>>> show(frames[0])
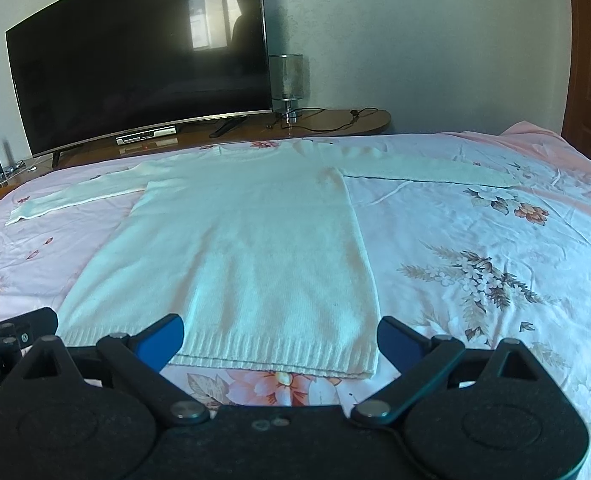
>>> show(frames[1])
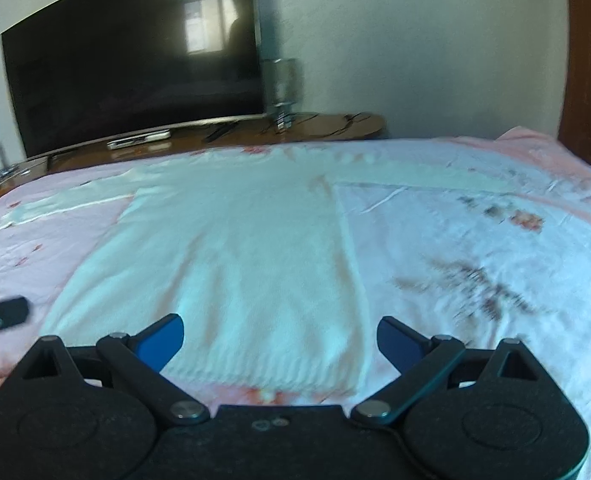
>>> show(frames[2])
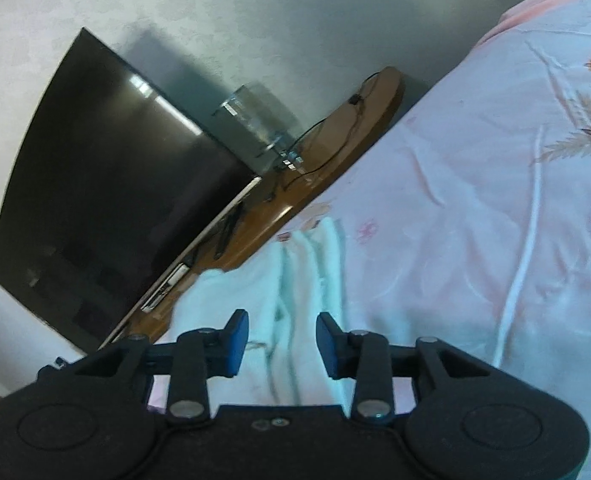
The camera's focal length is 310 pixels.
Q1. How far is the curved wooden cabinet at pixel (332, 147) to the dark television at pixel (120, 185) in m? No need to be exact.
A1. 0.60

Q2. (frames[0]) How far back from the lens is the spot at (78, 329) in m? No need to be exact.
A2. 0.22

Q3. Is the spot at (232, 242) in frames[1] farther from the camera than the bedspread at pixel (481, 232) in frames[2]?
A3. yes

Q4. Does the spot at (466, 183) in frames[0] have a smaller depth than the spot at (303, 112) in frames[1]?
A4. yes

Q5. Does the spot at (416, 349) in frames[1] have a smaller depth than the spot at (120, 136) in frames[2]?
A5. yes

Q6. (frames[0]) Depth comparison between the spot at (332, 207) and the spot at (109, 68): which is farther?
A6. spot at (109, 68)

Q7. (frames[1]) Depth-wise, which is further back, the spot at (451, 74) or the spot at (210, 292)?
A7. spot at (451, 74)

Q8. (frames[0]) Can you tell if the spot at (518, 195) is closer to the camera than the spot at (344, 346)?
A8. no

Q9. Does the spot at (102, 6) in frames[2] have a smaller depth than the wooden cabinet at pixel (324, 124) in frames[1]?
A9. yes

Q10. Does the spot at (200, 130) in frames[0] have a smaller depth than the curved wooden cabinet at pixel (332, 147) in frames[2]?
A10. no

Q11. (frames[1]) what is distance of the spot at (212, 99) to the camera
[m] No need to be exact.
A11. 1.04

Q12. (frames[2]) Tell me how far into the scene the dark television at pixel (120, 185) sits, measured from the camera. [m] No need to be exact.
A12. 0.79

